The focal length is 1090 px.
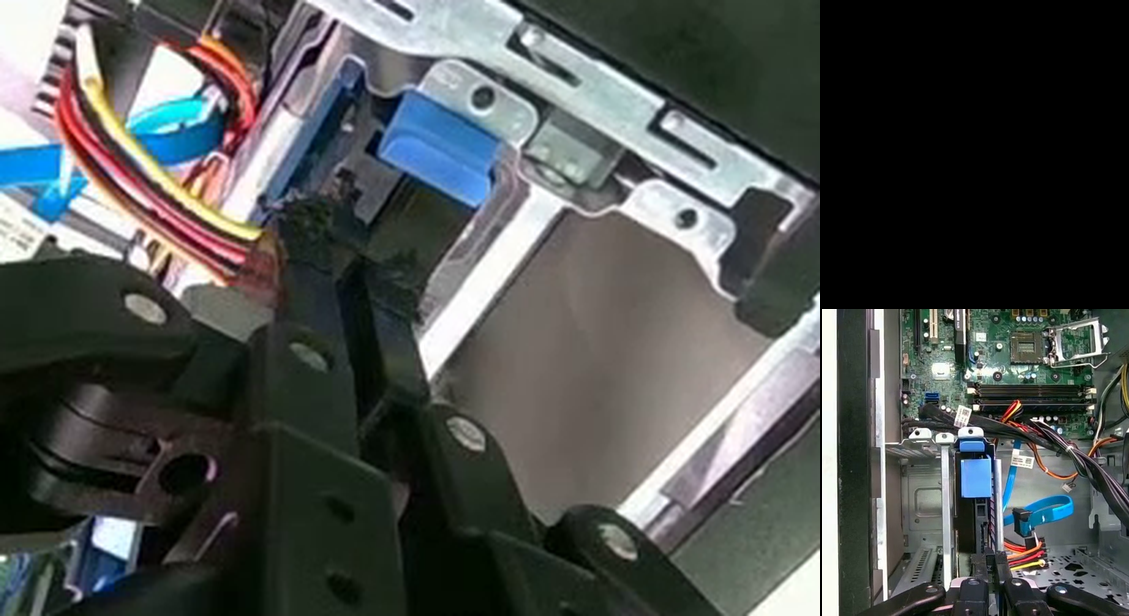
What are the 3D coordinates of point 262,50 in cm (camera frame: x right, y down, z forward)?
(-3.4, -5.9, 24.8)

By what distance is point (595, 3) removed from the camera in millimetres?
137

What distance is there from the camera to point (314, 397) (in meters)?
0.115

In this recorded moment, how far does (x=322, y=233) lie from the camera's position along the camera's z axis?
6.18 inches

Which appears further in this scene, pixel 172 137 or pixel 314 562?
pixel 172 137

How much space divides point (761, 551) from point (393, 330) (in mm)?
73

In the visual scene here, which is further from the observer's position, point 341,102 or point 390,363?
point 341,102

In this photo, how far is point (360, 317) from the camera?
14.6cm

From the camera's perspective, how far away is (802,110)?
0.476ft

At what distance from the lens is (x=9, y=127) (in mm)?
311

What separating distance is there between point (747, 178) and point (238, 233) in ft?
0.234

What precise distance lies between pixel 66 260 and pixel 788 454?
0.111 meters

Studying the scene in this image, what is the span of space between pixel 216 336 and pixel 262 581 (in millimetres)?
48

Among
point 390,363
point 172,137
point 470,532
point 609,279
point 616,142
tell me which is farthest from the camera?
point 609,279

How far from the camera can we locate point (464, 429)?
128mm

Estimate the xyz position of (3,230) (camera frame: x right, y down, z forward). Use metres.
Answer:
(-0.104, -0.020, 0.267)

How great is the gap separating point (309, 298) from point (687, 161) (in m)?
0.054

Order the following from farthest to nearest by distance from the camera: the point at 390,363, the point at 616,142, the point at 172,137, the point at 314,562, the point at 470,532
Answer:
1. the point at 172,137
2. the point at 616,142
3. the point at 390,363
4. the point at 470,532
5. the point at 314,562

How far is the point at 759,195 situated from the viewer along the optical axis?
16.0 cm

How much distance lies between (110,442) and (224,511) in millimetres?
19

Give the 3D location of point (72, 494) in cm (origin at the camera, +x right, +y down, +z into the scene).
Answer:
(-3.5, 1.9, 10.8)

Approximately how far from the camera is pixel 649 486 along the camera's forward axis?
17.8cm

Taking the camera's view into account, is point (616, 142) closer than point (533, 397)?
Yes
